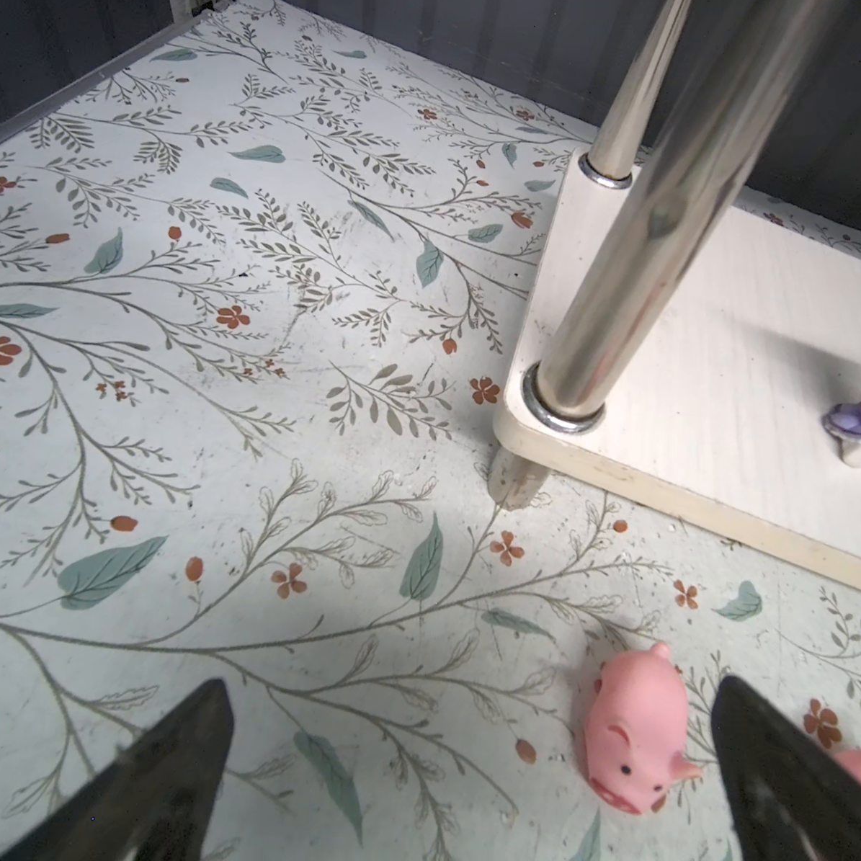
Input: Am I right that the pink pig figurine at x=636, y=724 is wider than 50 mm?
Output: nope
